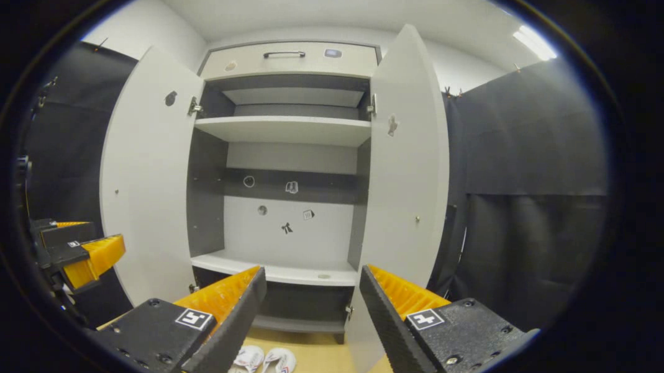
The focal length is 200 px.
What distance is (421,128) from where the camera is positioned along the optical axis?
23.1 cm

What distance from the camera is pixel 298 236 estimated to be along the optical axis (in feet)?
2.35

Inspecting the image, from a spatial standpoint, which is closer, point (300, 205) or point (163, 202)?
point (163, 202)

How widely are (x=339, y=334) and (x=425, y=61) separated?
2.804 feet

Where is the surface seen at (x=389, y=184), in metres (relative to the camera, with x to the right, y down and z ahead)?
(0.102, -0.005, 0.344)

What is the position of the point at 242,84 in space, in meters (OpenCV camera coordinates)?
(-0.250, -0.346, 0.467)

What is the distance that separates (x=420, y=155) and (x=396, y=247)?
159 millimetres

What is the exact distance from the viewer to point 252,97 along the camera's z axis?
596mm

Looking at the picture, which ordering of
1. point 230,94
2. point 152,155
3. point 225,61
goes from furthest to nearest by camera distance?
point 230,94, point 225,61, point 152,155

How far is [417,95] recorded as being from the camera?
229mm

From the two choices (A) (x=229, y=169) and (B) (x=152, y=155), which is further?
(A) (x=229, y=169)

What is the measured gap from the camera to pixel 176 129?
0.33 m

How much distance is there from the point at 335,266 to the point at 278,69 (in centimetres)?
70.5

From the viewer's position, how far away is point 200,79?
0.37 metres

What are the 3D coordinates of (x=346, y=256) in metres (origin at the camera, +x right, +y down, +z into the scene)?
(0.061, 0.304, 0.728)

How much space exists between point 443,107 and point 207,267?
2.083 feet

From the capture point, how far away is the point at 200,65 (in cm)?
38.1

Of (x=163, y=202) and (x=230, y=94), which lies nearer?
(x=163, y=202)

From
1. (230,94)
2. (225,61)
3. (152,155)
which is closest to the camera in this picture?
(152,155)

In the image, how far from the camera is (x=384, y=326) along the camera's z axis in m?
0.08

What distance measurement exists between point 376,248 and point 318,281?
21.3cm

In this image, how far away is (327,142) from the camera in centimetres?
65.9

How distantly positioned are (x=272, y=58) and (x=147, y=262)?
0.64 meters
